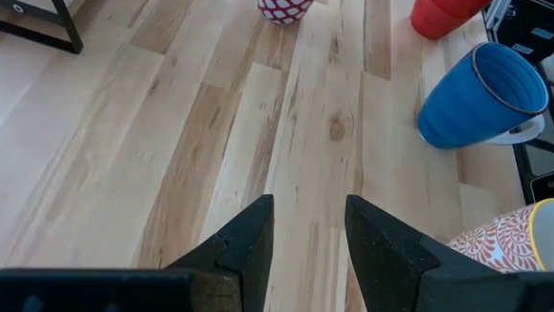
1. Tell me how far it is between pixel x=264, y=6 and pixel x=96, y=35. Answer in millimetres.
188 mm
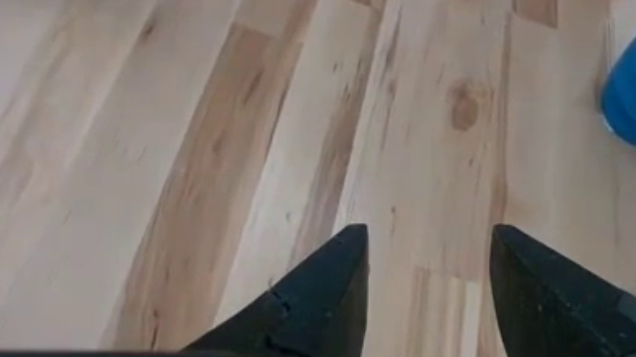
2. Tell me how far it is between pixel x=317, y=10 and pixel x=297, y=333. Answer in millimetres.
303 mm
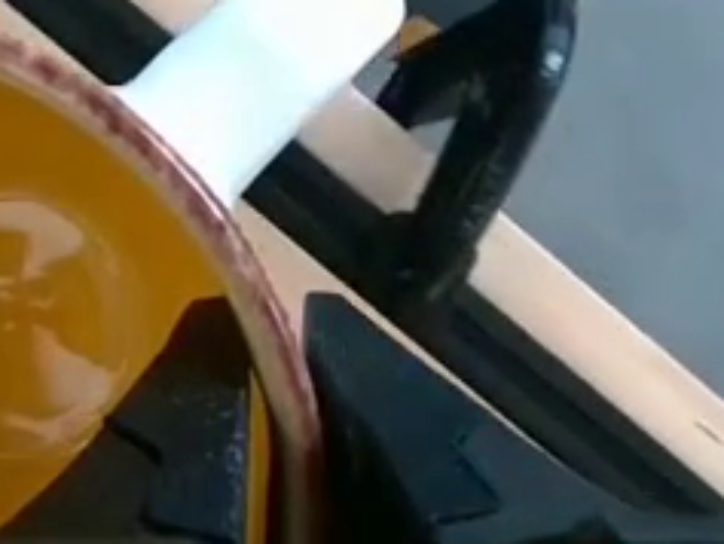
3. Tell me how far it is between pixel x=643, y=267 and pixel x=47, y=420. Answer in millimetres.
1134 mm
